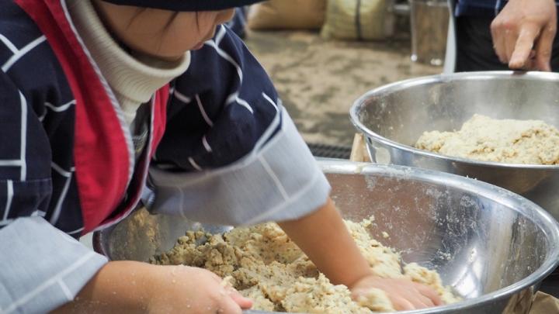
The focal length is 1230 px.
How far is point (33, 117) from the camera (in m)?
1.177
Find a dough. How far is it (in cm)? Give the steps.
Location: (293, 269)
Edge pixels: (153, 257), (458, 299)
Span in the image = sqrt((458 - 153)**2 + (299 - 257)**2) = 308 px
Actual span ~ 36.0 cm
Distance from the camera = focal length * actual span / span in the image = 1230 * 36.0 / 308 = 143.8 cm
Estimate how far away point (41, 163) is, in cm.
118.7
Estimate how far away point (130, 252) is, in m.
1.442
